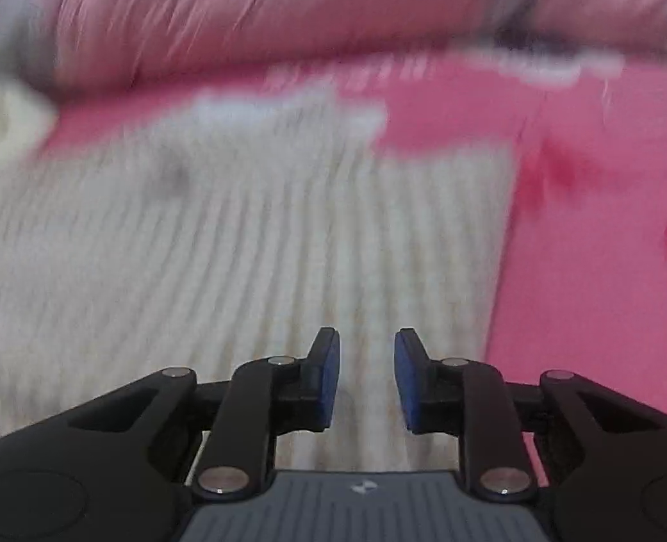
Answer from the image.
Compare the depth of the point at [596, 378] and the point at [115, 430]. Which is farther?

The point at [596, 378].

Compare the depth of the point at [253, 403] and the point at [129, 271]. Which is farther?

The point at [129, 271].

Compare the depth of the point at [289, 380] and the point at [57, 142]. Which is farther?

The point at [57, 142].

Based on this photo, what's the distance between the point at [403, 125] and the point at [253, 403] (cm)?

32.6 cm.

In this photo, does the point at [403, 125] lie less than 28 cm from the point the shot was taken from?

No.

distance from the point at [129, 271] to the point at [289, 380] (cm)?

18.1 cm.

